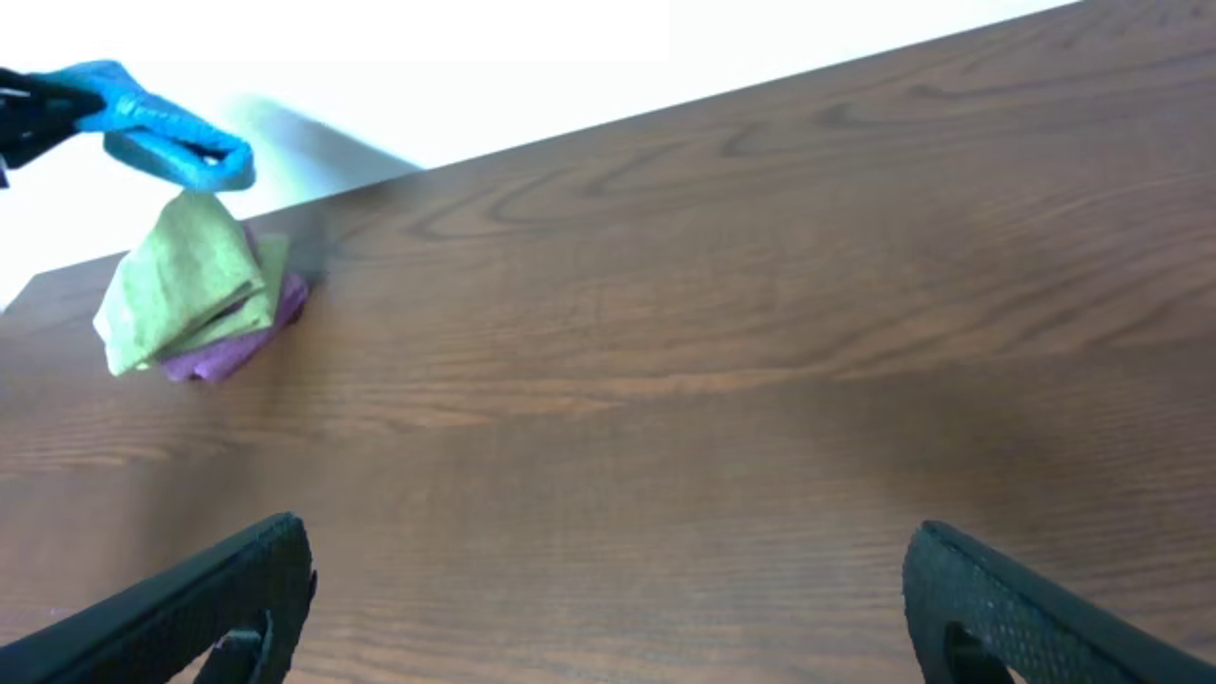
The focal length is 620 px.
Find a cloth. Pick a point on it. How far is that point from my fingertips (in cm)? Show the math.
Where the fingertips would meet: at (601, 565), depth ≈ 9.5 cm
Cloth: at (187, 274), depth ≈ 57.3 cm
Ahead = object depth - fingertip depth = 57.3 - 9.5 = 47.8 cm
Right of the fingertips ≈ -38.9 cm
Down from the fingertips ≈ -9.6 cm
Straight-line distance = √(ahead² + right² + down²) = √(47.8² + (-38.9)² + (-9.6)²) = 62.4 cm
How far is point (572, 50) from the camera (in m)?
0.620
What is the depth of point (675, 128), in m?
0.607
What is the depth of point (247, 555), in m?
0.080
